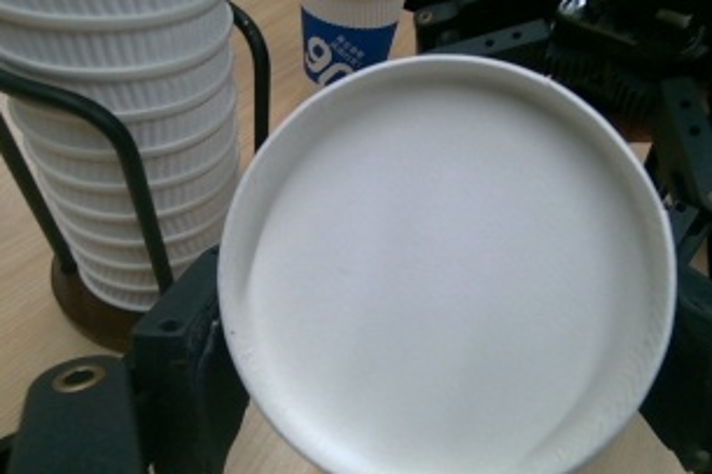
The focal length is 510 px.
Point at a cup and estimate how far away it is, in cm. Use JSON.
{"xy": [367, 8], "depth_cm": 33.5}
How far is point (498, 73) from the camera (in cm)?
7.3
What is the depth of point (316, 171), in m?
0.078
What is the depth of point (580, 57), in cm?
17.3
